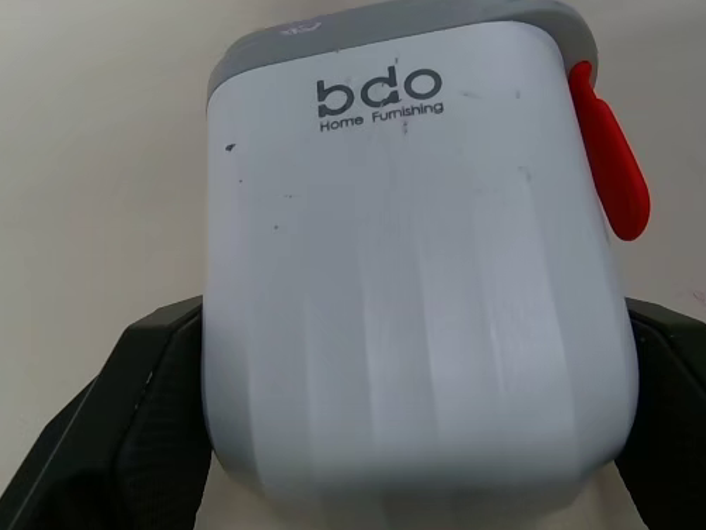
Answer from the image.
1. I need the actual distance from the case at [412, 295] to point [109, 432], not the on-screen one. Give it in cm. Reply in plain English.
It's about 4.0 cm.
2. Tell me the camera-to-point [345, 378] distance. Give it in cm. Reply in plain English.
I'd estimate 6.9 cm.
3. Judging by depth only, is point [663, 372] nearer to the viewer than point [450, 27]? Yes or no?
yes
